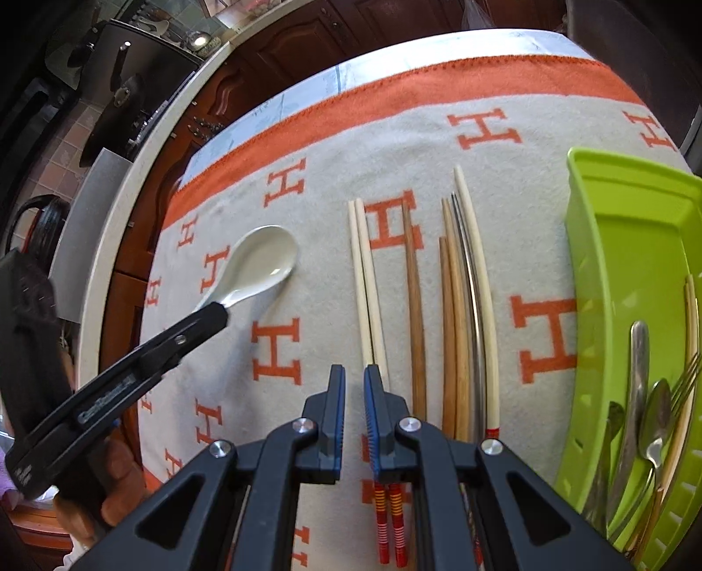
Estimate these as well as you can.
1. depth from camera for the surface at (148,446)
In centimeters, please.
25.6 centimeters
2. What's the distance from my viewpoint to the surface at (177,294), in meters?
0.271 meters
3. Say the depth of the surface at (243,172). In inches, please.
10.4 inches
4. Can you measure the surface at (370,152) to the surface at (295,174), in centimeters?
7.3 centimeters
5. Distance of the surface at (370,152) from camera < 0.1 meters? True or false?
false
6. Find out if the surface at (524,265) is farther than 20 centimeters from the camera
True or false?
false
